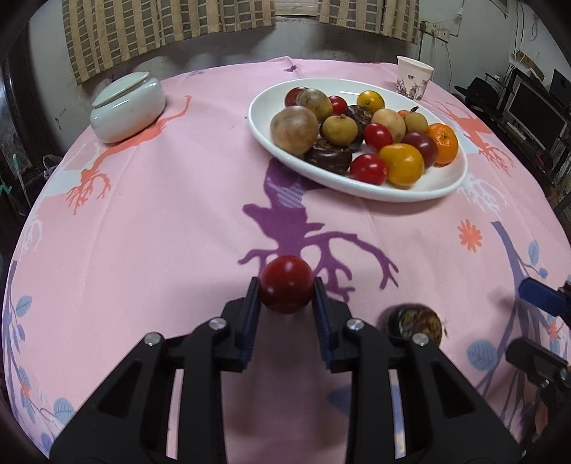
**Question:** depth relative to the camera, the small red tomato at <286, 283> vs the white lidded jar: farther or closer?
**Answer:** closer

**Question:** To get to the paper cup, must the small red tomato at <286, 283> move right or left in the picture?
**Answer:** right

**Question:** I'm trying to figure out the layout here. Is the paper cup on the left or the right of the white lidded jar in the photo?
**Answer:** right

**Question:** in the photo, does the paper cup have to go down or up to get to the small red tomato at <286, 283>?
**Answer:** down

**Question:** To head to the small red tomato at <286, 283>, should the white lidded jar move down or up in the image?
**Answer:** down

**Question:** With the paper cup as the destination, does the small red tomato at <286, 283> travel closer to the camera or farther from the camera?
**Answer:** farther

